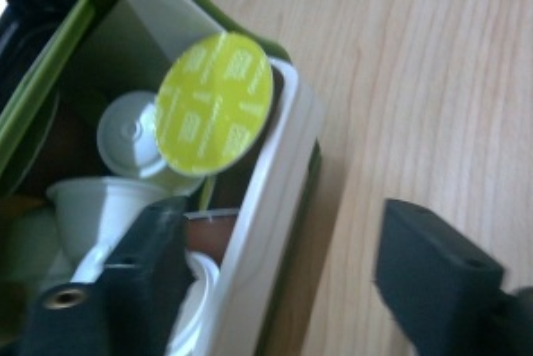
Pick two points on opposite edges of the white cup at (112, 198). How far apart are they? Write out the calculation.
Actual size ≈ 4.1 cm
Edges: (58, 228), (143, 181)
Size in pixels = √((143 − 58)² + (228 − 181)²) = 97 px
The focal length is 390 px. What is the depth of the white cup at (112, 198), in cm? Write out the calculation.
Depth = focal length × actual size / size in pixels = 390 × 4.1 / 97 = 16.5 cm
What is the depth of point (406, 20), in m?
0.208
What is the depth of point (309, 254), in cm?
18.5
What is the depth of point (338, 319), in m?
0.158
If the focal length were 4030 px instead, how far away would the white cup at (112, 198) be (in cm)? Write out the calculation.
Depth = focal length × actual size / size in pixels = 4030 × 4.1 / 97 = 170.3 cm
